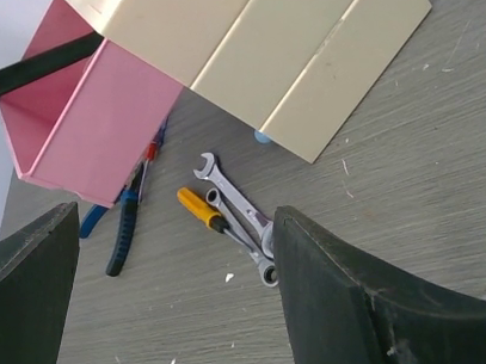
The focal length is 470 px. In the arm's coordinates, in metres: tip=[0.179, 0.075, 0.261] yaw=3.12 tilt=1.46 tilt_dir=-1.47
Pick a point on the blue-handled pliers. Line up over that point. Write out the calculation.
Blue-handled pliers: at (123, 228)
Going straight down, the gripper lands at: (461, 326)
Offset right in the image ≈ -0.347 m
Offset up in the image ≈ 0.164 m
Image right, in the arm's axes = (cos(yaw), sin(yaw)) = (cos(3.12), sin(3.12)) = (-1.000, 0.022)
Image up, in the arm's axes = (-sin(yaw), cos(yaw)) = (-0.022, -1.000)
Move = offset right * image right + offset up * image up = -0.347 * (-1.000, 0.022) + 0.164 * (-0.022, -1.000) = (0.343, -0.172) m
New position = tip + move = (0.179, 0.075) + (0.343, -0.172) = (0.522, -0.097) m
Distance to move = sqrt(0.343^2 + (-0.172)^2) = 0.384 m
Lined up to begin with (within 0.02 m)? 0.384 >= 0.02, so no
